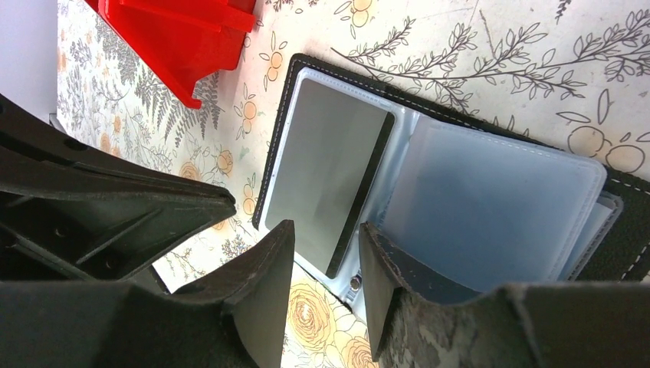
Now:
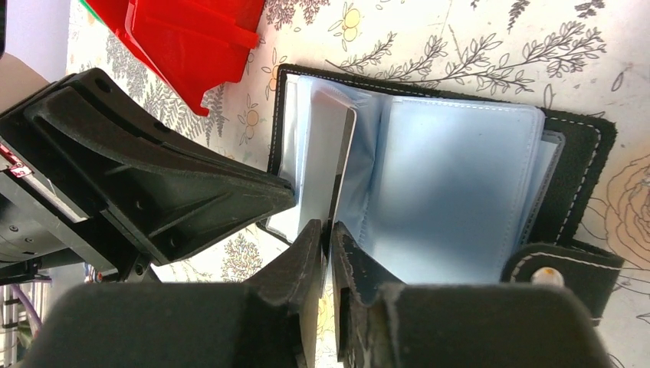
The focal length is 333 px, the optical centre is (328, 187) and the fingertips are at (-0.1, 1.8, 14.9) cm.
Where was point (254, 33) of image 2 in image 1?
[250, 14]
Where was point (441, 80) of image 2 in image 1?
[467, 78]
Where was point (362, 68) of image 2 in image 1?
[373, 60]
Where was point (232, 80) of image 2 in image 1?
[227, 68]
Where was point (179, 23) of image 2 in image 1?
[161, 4]
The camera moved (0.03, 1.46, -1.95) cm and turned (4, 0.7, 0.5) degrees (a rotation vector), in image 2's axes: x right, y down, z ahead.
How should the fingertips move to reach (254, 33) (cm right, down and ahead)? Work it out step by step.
Match in image 1: (250, 14)
Lens distortion: small
With the camera's turn undone = (250, 14) rotated by (-4, -0.7, -0.5) degrees = (247, 43)
Disparity in y = 43 - 33 = 10 px
Pixels from centre = 43 - 187 = -144 px
Depth = (focal length * move down - pixels from centre * move ahead) / disparity = (333 * 1.46 - (-144) * (-1.95)) / 10 = (486.18 - 280.8) / 10 = 205.38 / 10 = 20.5 cm
Right of the camera = (x - centre x) * depth / focal length = (254 - 328) * 20.5 / 333 = -4.6 cm
Down from the camera = (y - centre y) * depth / focal length = (33 - 187) * 20.5 / 333 = -9.5 cm
Offset = (right, down, depth) - fingertips = (-4.6, -9.5, 20.5) - (-0.1, 1.8, 14.9) = (-4.5, -11.3, 5.6) cm
Would closing now pinch that exact spot? no
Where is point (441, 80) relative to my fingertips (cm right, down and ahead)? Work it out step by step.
Match in image 1: (467, 78)
Lens distortion: small
With the camera's turn undone = (467, 78) rotated by (-4, -0.7, -0.5) degrees = (459, 103)
Disparity in y = 103 - 80 = 23 px
Pixels from centre = 103 - 187 = -84 px
Depth = (focal length * move down - pixels from centre * move ahead) / disparity = (333 * 1.46 - (-84) * (-1.95)) / 23 = (486.18 - 163.8) / 23 = 322.38 / 23 = 14.0 cm
Right of the camera = (x - centre x) * depth / focal length = (441 - 328) * 14.0 / 333 = 4.8 cm
Down from the camera = (y - centre y) * depth / focal length = (80 - 187) * 14.0 / 333 = -4.5 cm
Offset = (right, down, depth) - fingertips = (4.8, -4.5, 14.0) - (-0.1, 1.8, 14.9) = (4.9, -6.3, -0.9) cm
Would closing now pinch that exact spot? no
